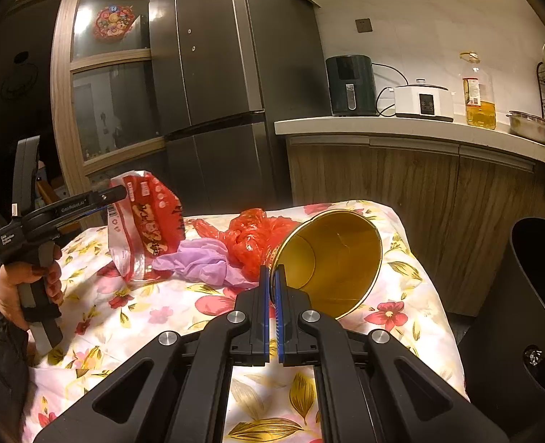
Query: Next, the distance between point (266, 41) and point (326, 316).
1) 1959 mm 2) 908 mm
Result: 2
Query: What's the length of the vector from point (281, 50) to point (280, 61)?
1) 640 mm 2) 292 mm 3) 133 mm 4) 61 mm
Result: 4
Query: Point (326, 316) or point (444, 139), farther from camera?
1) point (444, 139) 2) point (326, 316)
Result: 1
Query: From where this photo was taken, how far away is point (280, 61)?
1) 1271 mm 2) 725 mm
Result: 2
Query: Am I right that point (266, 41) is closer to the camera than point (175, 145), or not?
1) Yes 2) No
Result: 1
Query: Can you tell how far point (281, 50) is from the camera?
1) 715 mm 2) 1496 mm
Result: 1
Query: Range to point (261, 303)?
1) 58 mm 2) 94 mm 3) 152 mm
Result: 2
